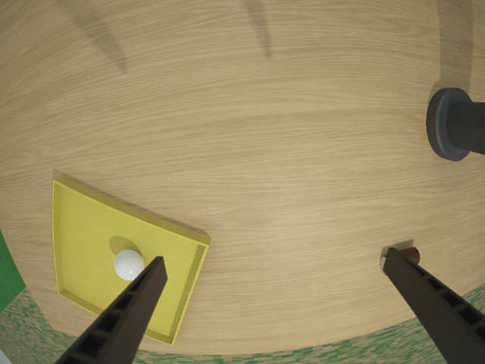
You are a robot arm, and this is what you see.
Operator: Need the left-right offset of the ball wrt the fingertips. Answer in centimetres.
Robot: left: 14.0 cm
Operator: Let me know the depth of the ball. Answer in centimetres.
Robot: 22.5 cm
Operator: I need to point straight at the spot at pixel (x=186, y=142). How much left/right, how much up/down (centimetres)?
Robot: left: 7.3 cm, then up: 3.9 cm
Operator: What's the planar correction from the current tool axis to the spot at pixel (x=383, y=164) (centimetres)?
Robot: right: 13.5 cm, then up: 1.9 cm
Operator: To center the spot at pixel (x=179, y=289) on the gripper's axis, what sideways and vertical motion is required (centimetres)?
Robot: left: 9.8 cm, then down: 13.8 cm
Operator: What is the remaining forward travel for the fingers to reach the tray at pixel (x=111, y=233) (centimetres)?
Robot: 14.0 cm
